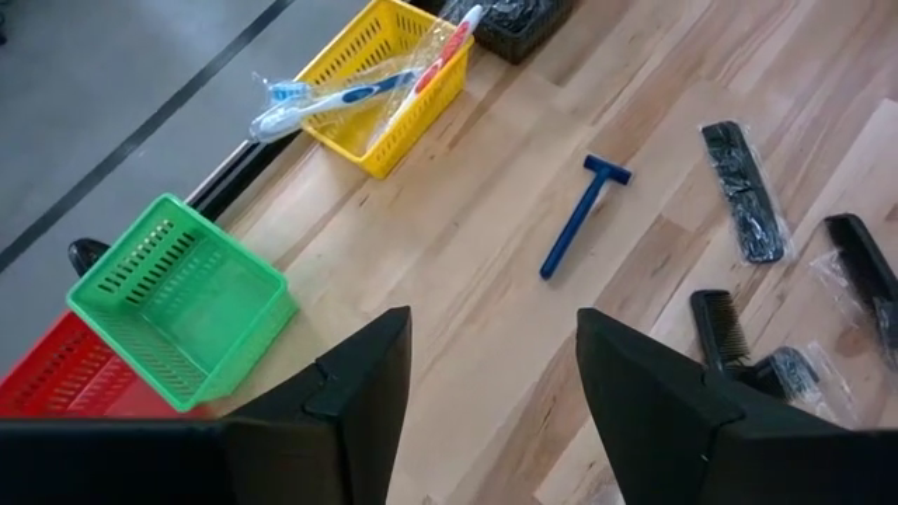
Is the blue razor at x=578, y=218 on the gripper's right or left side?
right

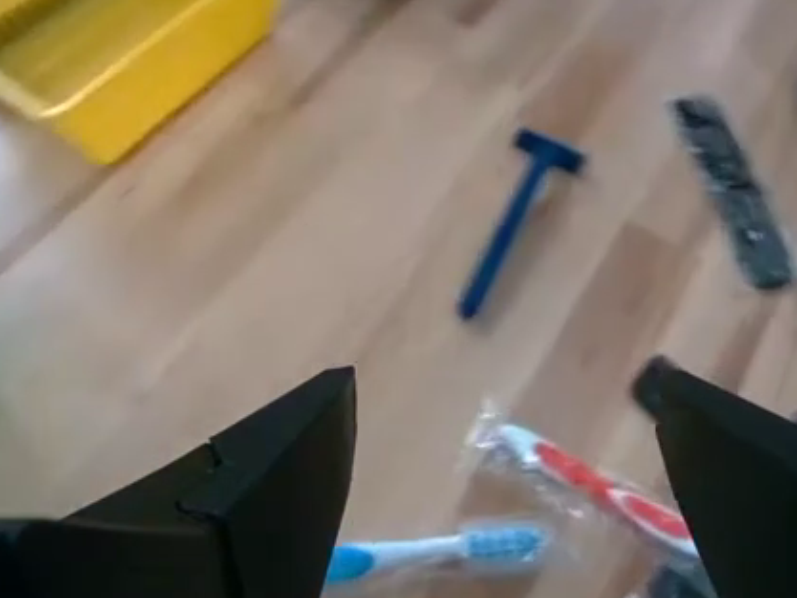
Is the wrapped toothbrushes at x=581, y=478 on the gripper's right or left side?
right

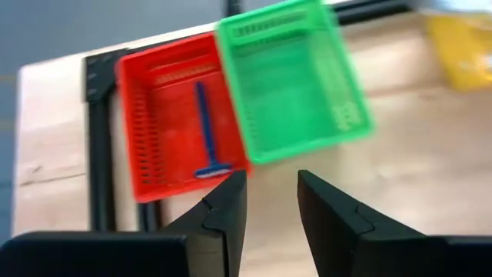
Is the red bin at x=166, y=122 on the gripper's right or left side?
left

